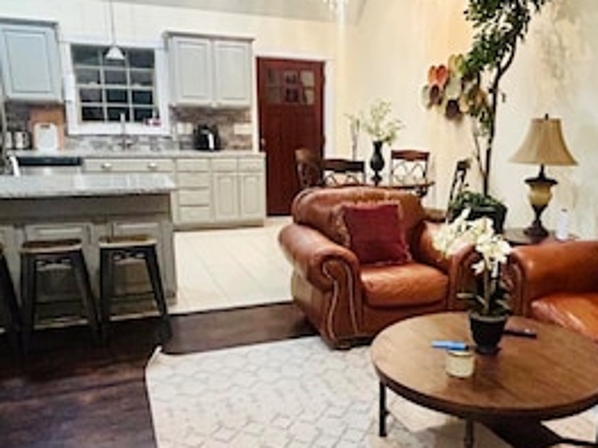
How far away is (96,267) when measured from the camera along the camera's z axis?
169 inches

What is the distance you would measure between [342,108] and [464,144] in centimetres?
296

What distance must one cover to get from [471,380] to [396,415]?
2.37 feet

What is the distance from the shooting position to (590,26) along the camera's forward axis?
153 inches

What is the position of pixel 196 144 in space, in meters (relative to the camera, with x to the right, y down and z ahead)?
(-1.16, -0.93, 7.74)

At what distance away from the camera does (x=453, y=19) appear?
5.59 m

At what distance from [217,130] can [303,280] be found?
4.46 metres

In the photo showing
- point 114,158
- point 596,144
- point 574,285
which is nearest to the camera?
point 574,285

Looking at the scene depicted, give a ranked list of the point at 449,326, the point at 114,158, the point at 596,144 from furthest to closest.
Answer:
the point at 114,158
the point at 596,144
the point at 449,326

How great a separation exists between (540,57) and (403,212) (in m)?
1.61

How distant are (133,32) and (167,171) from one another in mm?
1657

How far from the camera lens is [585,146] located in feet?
12.8

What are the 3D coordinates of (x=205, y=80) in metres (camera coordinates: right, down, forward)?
(-1.00, -1.64, 7.48)

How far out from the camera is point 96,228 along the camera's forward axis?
14.1 feet

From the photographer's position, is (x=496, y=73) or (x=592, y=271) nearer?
(x=592, y=271)

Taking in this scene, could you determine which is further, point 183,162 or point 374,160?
point 183,162

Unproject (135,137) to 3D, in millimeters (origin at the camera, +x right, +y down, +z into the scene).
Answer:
(-1848, -982, 7656)

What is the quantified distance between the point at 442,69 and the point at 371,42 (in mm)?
1925

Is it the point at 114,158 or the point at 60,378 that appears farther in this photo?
the point at 114,158

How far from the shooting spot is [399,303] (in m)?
3.54

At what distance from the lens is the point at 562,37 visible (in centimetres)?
413

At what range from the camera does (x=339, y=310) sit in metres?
3.51

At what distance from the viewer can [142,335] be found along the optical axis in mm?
3997
